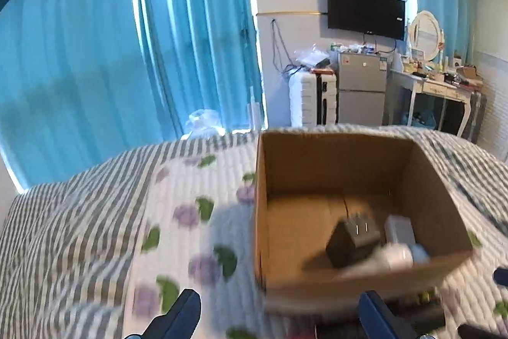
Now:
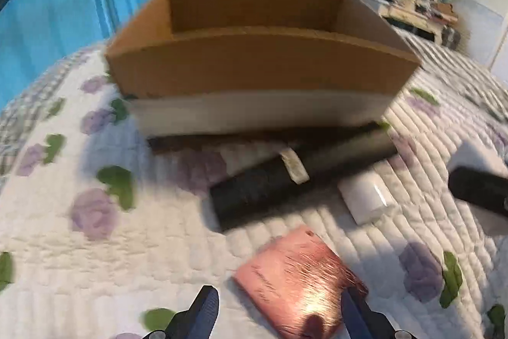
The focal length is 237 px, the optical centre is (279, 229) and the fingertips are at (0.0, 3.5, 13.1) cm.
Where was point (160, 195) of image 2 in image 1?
out of view
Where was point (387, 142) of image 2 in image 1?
[440, 314]
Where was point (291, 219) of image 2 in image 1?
out of view
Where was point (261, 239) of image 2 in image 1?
out of view
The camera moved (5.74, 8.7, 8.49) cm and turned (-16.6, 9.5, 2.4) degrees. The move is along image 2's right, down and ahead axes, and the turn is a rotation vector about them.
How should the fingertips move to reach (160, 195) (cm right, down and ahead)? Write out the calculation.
Match in image 1: out of view, so can't triangulate
Estimated depth ≈ 16.6 cm
Right of the camera ≈ -9.3 cm
Down from the camera ≈ -2.6 cm
From the fingertips = (right, down, depth) - fingertips = (-9.3, -2.6, 16.6) - (0.0, 3.5, 13.1) = (-9.3, -6.1, 3.5) cm
Would closing now pinch that exact spot? no
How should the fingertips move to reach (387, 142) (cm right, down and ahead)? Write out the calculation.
Match in image 1: (440, 314)
Lens distortion: too large to triangulate
Estimated depth ≈ 16.0 cm
Right of the camera ≈ 8.3 cm
Down from the camera ≈ -6.7 cm
From the fingertips = (right, down, depth) - fingertips = (8.3, -6.7, 16.0) - (0.0, 3.5, 13.1) = (8.3, -10.2, 2.9) cm
Would closing now pinch that exact spot? no
